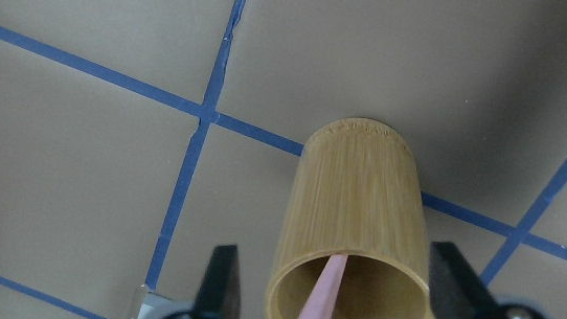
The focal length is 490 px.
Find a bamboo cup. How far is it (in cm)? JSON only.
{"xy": [354, 206], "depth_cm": 23.8}
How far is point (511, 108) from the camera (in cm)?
30.7
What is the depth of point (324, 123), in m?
0.330
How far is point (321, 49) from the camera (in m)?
0.309
